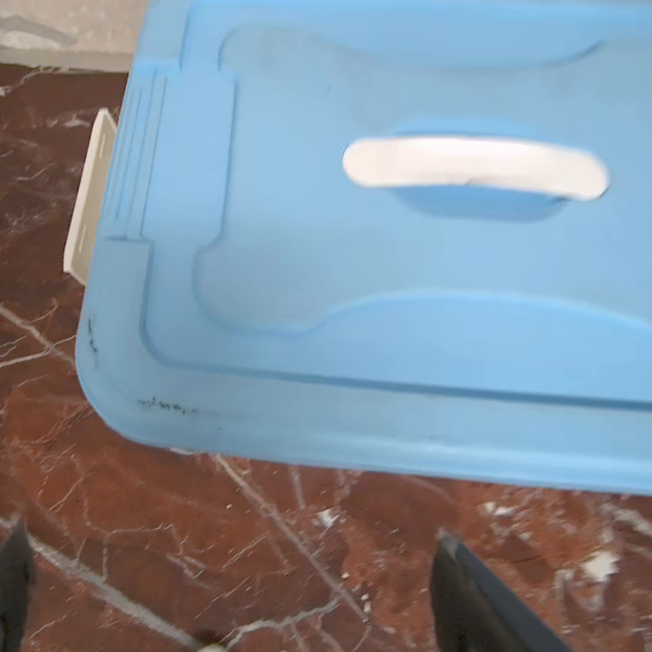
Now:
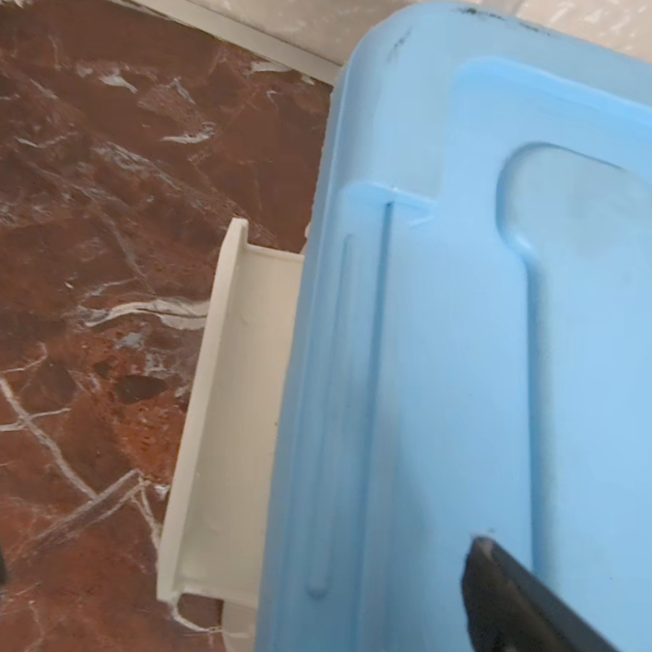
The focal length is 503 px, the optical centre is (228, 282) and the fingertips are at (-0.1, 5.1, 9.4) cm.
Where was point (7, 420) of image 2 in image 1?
[38, 350]
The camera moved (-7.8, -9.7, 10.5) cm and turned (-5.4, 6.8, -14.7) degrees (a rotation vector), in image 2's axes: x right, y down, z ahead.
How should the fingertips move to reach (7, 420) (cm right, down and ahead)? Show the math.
Match in image 1: (38, 350)
Lens distortion: small
With the camera's turn undone = (38, 350) rotated by (5.4, -6.8, 14.7) degrees = (-38, 244)
Disparity in y = 244 - 420 = -176 px
Pixels from centre = 244 - 282 = -38 px
Depth = (focal length · move down - pixels from centre · move ahead) / disparity = (503 · (-9.7) - (-38) · 10.5) / (-176) = (-4879.1 - (-399)) / (-176) = -4480.1 / (-176) = 25.5 cm
Right of the camera ≈ -11.2 cm
Down from the camera ≈ 6.6 cm
From the fingertips = (right, down, depth) - fingertips = (-11.2, 6.6, 25.5) - (-0.1, 5.1, 9.4) = (-11.1, 1.5, 16.1) cm
Is that point where the fingertips would close? no
